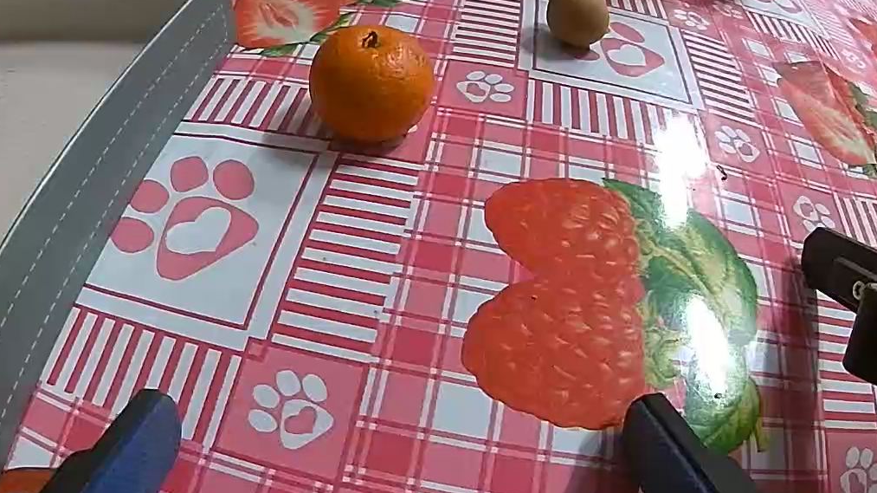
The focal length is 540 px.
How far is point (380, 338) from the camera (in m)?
0.125
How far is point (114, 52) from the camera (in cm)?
18.9
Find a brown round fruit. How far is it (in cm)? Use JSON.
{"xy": [576, 12], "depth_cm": 18.4}
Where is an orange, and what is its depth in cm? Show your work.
Pixel: (369, 74)
Edges: (310, 84), (434, 84)
Size in pixels = 434 - 310 = 124 px
Real size ≈ 3.6 cm
Distance from the camera = focal length × real size / size in pixels = 540 × 3.6 / 124 = 15.7 cm
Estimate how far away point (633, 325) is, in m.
0.127
